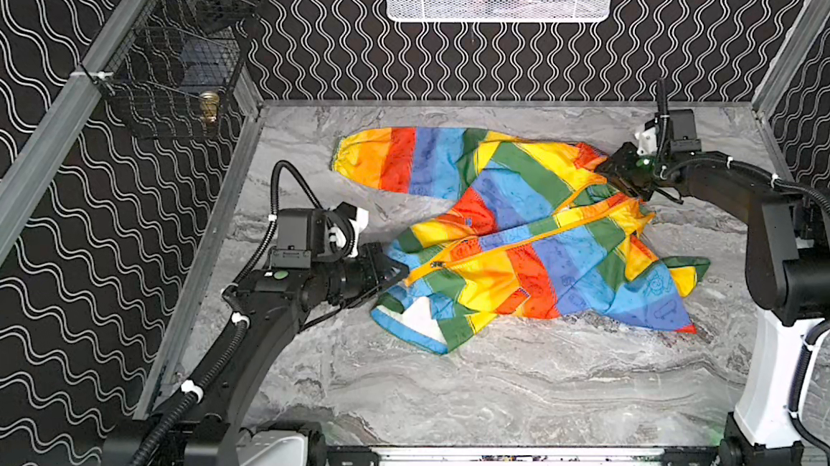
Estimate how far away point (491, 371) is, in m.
0.85
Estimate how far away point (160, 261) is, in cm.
91.7
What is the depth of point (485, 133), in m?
1.15
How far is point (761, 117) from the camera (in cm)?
125.6
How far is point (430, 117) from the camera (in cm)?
120.2
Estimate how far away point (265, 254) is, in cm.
67.5
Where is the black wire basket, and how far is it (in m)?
(173, 72), 0.955 m
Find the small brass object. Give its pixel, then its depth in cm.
(209, 99), 82.3 cm
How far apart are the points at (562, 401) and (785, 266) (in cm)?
42.1
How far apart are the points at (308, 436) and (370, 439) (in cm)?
16.4
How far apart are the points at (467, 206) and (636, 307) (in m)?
0.35
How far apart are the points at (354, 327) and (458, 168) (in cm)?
37.0
